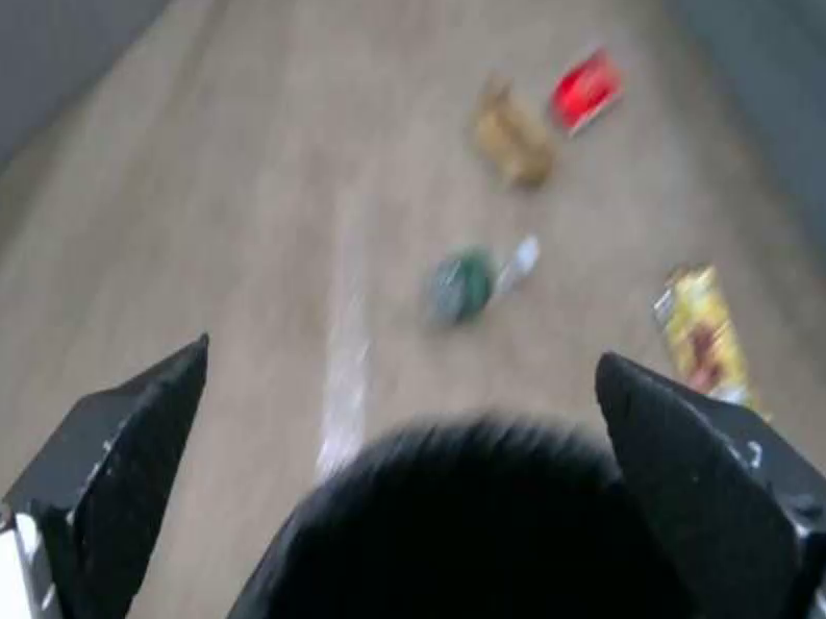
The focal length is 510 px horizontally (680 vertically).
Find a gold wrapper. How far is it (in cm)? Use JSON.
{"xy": [691, 313], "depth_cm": 70.2}
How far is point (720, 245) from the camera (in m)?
0.809
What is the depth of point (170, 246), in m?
0.723
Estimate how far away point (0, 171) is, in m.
0.774
